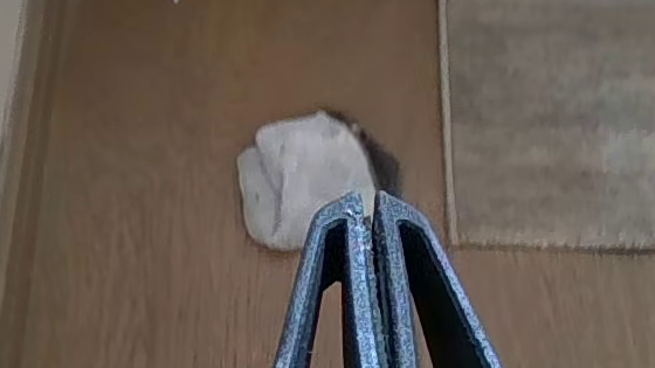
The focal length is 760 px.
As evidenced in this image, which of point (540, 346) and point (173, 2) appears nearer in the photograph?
point (540, 346)

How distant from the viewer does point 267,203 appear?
2.330ft

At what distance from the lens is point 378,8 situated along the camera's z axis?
2.736 feet

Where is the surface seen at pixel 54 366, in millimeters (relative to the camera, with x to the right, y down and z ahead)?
(-249, 166, 674)

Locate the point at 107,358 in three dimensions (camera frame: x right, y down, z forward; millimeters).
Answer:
(-203, 160, 681)

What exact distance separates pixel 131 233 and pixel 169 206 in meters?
0.044

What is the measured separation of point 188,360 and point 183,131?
0.231m

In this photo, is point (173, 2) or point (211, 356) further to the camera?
point (173, 2)

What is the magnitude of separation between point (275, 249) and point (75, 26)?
32.4 cm

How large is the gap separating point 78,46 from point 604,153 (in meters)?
0.545

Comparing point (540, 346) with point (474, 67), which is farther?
point (474, 67)

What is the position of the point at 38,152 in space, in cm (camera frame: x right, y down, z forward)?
(-28.3, -3.0, 74.0)

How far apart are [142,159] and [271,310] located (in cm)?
20.1

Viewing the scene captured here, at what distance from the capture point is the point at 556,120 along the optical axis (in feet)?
2.581

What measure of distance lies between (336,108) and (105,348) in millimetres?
328

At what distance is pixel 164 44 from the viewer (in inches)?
31.75

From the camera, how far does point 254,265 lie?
723 millimetres

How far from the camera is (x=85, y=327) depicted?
69.0 cm

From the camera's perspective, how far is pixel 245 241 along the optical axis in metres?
0.732

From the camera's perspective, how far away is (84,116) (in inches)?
30.36

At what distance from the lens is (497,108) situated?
0.790m
